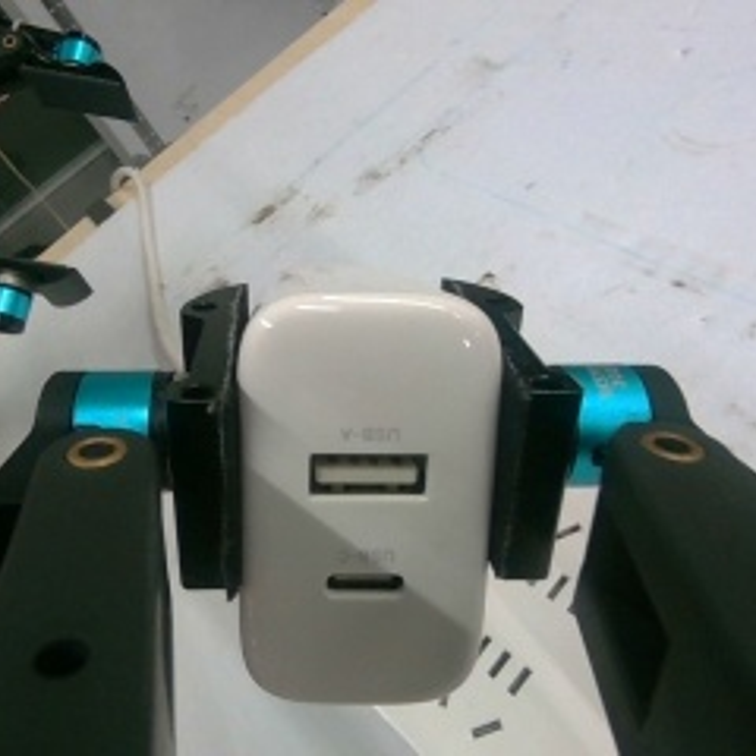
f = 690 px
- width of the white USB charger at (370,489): 31 millimetres
